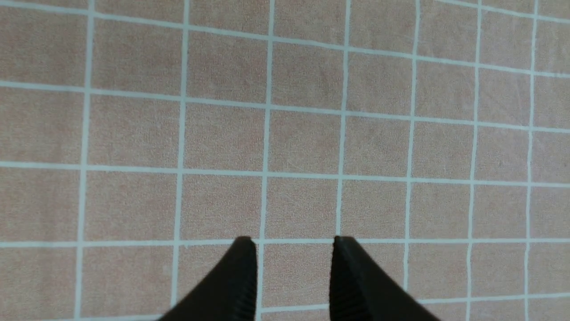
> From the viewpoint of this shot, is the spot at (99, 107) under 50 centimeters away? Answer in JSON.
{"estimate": true}
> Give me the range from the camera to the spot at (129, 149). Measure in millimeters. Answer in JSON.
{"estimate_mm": 220}
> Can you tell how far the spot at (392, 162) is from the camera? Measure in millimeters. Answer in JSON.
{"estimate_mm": 265}
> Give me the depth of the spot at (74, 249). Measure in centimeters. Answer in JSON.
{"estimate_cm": 21.3}
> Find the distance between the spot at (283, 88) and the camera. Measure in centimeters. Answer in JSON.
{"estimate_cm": 24.4}
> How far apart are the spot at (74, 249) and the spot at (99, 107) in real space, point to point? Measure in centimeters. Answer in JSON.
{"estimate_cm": 7.6}
